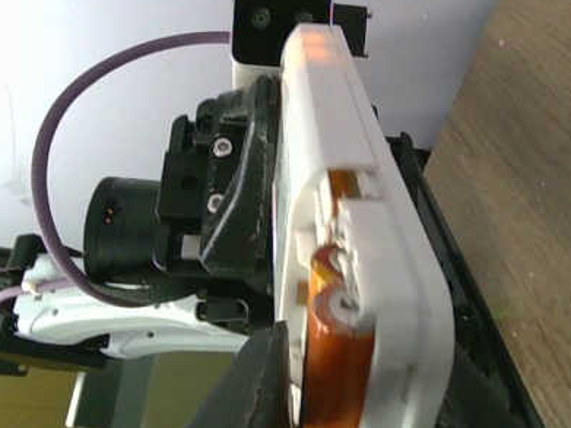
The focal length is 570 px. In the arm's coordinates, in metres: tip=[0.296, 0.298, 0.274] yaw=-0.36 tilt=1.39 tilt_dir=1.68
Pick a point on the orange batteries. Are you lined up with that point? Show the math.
Orange batteries: at (335, 376)
Where the gripper would land if lowered vertically: right of the picture
Error right in the picture ≈ 0.023 m, after correcting for the viewing angle (in raw pixels, the point is left of the landing spot)
Error up in the picture ≈ -0.010 m
Picture right, in the arm's axes = (cos(yaw), sin(yaw)) = (cos(-0.36), sin(-0.36)) = (0.936, -0.352)
Picture up, in the arm's axes = (-sin(yaw), cos(yaw)) = (0.352, 0.936)
Move = error right × picture right + error up × picture up = 0.023 × (0.936, -0.352) + (-0.010) × (0.352, 0.936) = (0.018, -0.017) m
Target = tip + move = (0.296, 0.298) + (0.018, -0.017) = (0.314, 0.281) m
Distance to move = √(0.018² + (-0.017)²) = 0.025 m
Lined up (within 0.02 m)? 0.025 ≥ 0.02, so no
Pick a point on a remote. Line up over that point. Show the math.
Remote: at (343, 140)
Where the gripper would land if lowered vertically: right of the picture
Error right in the picture ≈ 0.014 m, after correcting for the viewing angle (in raw pixels, the point is left of the landing spot)
Error up in the picture ≈ 0.032 m
Picture right, in the arm's axes = (cos(yaw), sin(yaw)) = (cos(-0.36), sin(-0.36)) = (0.936, -0.352)
Picture up, in the arm's axes = (-sin(yaw), cos(yaw)) = (0.352, 0.936)
Move = error right × picture right + error up × picture up = 0.014 × (0.936, -0.352) + 0.032 × (0.352, 0.936) = (0.024, 0.025) m
Target = tip + move = (0.296, 0.298) + (0.024, 0.025) = (0.320, 0.323) m
Distance to move = √(0.024² + 0.025²) = 0.035 m
Lined up already (within 0.02 m)? 0.035 ≥ 0.02, so no
